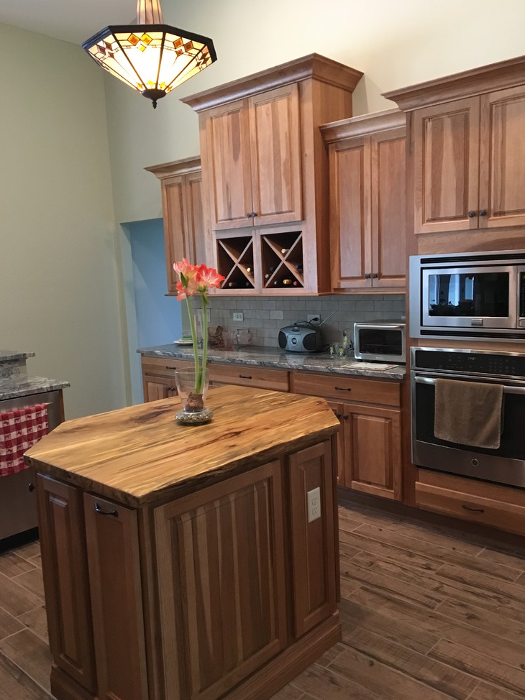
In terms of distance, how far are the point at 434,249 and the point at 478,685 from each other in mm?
2084

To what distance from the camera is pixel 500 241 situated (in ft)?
9.84

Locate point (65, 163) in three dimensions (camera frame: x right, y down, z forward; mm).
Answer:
(-1851, -1756, 5554)

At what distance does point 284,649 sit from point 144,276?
450 centimetres

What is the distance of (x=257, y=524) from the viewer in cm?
208

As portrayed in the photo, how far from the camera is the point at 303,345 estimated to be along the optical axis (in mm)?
4320

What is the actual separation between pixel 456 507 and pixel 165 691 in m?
2.05

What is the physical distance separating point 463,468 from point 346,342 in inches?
51.0

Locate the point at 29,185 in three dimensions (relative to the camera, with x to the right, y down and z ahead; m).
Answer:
(-2.08, -1.47, 5.29)

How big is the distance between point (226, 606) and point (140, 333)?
4.42 meters

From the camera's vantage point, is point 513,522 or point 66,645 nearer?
point 66,645

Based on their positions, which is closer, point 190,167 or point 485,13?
point 485,13

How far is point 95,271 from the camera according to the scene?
5.84m

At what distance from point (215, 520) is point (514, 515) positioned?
1897 mm

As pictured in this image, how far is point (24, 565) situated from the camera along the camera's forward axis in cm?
327

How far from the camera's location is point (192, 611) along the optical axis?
73.2 inches

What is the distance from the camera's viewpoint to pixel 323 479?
2.32m

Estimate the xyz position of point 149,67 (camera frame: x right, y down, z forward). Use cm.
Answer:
(-45, -112, 233)

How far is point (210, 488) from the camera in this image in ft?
6.20

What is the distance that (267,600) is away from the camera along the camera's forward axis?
2136 millimetres

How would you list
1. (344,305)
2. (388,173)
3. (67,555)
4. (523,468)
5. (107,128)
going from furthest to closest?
(107,128)
(344,305)
(388,173)
(523,468)
(67,555)

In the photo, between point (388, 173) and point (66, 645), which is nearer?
point (66, 645)

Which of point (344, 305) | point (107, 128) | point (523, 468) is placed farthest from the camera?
point (107, 128)
